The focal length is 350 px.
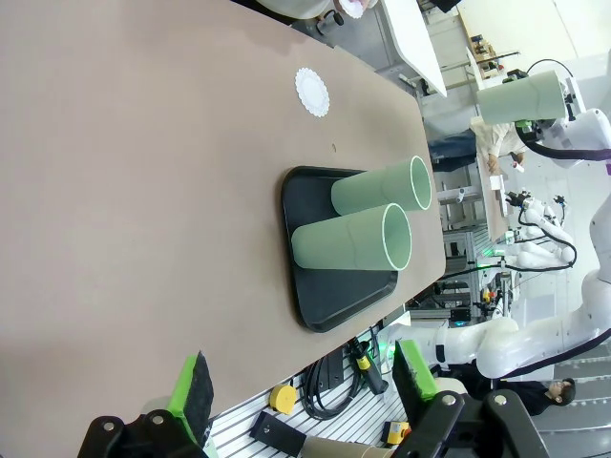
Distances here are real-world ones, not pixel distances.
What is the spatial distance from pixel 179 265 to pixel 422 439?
1.114ft

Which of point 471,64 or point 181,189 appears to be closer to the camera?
point 181,189

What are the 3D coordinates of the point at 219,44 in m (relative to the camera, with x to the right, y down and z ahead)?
(-0.123, -0.271, 0.442)

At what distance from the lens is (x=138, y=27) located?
1.124ft

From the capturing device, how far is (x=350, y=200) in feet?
1.878

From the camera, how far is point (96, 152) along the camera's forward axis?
30.4 cm

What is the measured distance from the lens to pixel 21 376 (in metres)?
0.215

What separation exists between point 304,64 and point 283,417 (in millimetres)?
703

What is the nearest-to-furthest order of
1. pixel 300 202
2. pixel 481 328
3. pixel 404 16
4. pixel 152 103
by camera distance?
pixel 152 103 < pixel 300 202 < pixel 481 328 < pixel 404 16

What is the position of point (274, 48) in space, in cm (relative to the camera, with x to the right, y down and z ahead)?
(-5.1, -31.3, 53.4)

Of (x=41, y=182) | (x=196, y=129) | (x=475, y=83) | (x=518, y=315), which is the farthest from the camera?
(x=475, y=83)

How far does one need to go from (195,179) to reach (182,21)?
0.230 m

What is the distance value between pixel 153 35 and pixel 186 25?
0.061 meters

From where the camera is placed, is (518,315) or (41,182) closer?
(41,182)

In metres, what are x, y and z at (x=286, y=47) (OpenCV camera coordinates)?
(-0.031, -0.331, 0.563)

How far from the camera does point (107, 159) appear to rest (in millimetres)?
313

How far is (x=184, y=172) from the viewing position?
0.386 meters

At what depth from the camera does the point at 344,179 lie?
0.595 metres

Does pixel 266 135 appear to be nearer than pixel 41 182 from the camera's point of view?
No

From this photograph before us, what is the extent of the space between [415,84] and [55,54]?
404.4 cm

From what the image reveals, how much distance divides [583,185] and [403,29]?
443.7cm

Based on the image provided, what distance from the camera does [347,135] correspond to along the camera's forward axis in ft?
2.218

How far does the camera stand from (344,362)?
2.694 feet
